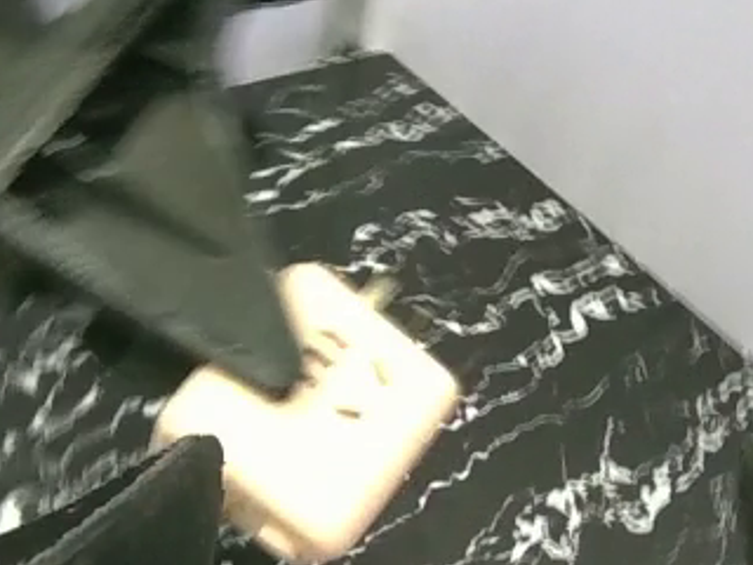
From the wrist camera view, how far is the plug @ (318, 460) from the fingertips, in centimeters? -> Roughly 8.2 cm.
